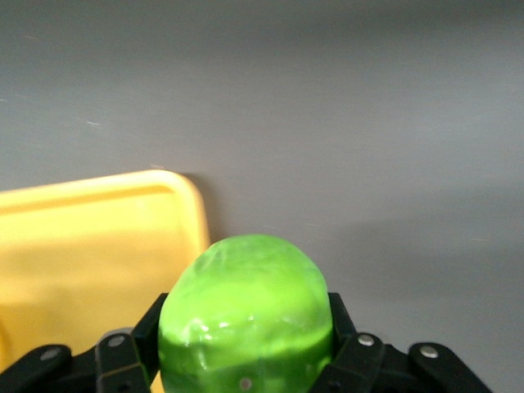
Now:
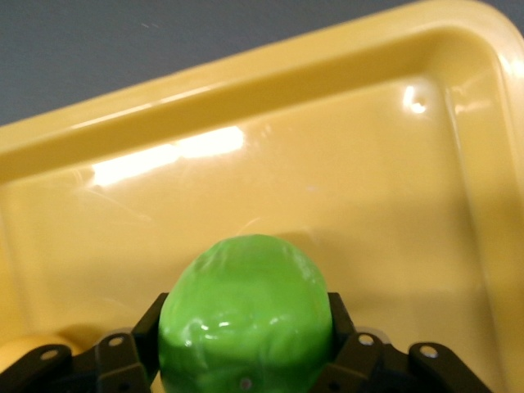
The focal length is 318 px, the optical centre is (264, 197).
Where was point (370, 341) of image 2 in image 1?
on the gripper
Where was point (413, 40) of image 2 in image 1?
[150, 186]
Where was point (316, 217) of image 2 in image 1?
[120, 258]
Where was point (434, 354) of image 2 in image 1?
on the gripper
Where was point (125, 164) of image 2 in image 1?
[21, 221]
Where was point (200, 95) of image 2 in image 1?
[51, 200]
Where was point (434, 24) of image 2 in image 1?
[156, 181]
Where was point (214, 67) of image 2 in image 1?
[57, 189]
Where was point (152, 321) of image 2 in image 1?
on the gripper
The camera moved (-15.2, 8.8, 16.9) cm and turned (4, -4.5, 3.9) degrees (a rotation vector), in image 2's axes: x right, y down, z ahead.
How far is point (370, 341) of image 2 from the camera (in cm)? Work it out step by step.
Same point in image 1: it moves with the camera, so can't triangulate
Depth by eye: about 10.9 cm
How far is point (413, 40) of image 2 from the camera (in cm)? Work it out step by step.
Same point in image 1: (150, 186)
Lens distortion: small
With the camera's turn undone = (150, 186) rotated by (-4, 4.5, -3.9) degrees = (178, 215)
Parallax in x = 178 - 413 = -235 px
Pixels from centre = 178 - 264 = -86 px
Depth = (focal length * move right - pixels from centre * move ahead) / parallax = (318 * (-15.2) - (-86) * 16.9) / (-235) = (-4833.6 - (-1453.4)) / (-235) = -3380.2 / (-235) = 14.4 cm
